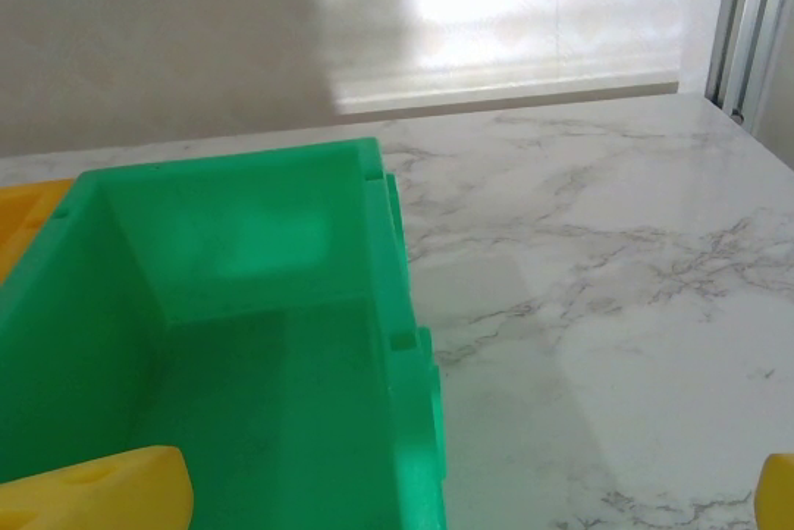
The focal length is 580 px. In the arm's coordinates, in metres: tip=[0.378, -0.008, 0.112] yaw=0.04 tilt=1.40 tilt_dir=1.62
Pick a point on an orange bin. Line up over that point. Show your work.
Orange bin: pixel (27, 206)
Spot straight below the gripper: below the picture
Error right in the picture ≈ -0.177 m
Error up in the picture ≈ 0.138 m
Picture right, in the arm's axes = (cos(yaw), sin(yaw)) = (cos(0.04), sin(0.04)) = (0.999, 0.040)
Picture up, in the arm's axes = (-sin(yaw), cos(yaw)) = (-0.040, 0.999)
Move = error right × picture right + error up × picture up = -0.177 × (0.999, 0.040) + 0.138 × (-0.040, 0.999) = (-0.182, 0.131) m
Target = tip + move = (0.378, -0.008) + (-0.182, 0.131) = (0.196, 0.123) m
Distance to move = √((-0.182)² + 0.131²) = 0.224 m
Lined up before moving (within 0.02 m)? 0.224 ≥ 0.02, so no
